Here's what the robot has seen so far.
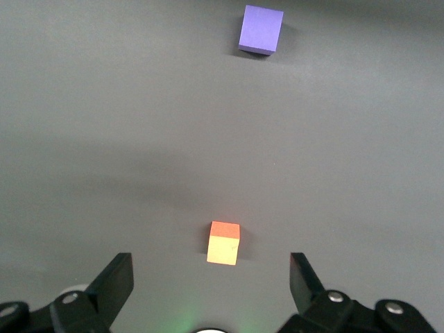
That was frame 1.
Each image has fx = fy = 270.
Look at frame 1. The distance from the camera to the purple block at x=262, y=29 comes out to 0.429 metres.
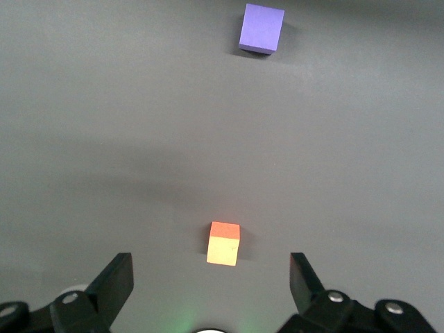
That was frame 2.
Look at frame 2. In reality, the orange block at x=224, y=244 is 0.062 metres wide.
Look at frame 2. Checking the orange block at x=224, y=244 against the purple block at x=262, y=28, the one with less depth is the purple block.
